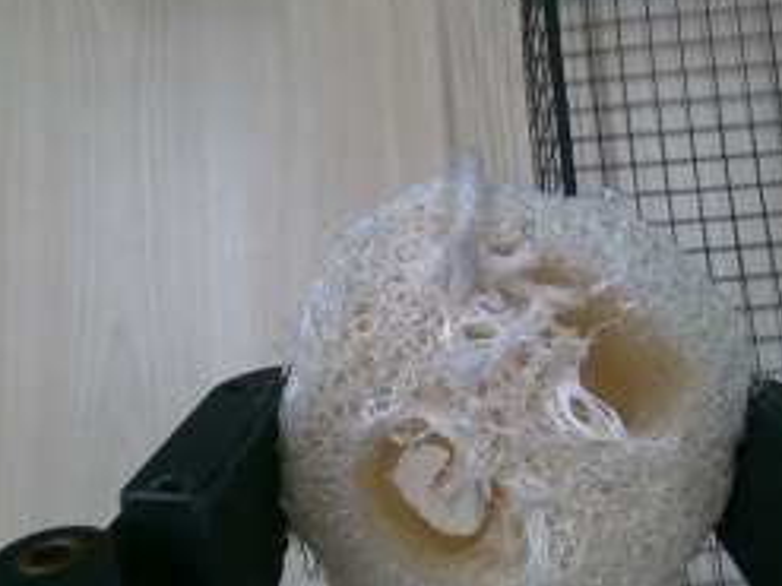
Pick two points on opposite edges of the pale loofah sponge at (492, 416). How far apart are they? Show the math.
Real size ≈ 4.9 cm
Edges: (288, 361), (725, 480)
Apparent size = √((725 - 288)² + (480 - 361)²) = 453 px
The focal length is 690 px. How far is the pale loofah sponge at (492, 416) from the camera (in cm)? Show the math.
Distance = focal length × real size / apparent size = 690 × 4.9 / 453 = 7.5 cm
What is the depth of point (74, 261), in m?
0.286
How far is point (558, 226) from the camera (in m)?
0.069
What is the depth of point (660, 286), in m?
0.069
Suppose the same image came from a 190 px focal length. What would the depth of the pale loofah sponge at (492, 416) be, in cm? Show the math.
Distance = focal length × real size / apparent size = 190 × 4.9 / 453 = 2.1 cm
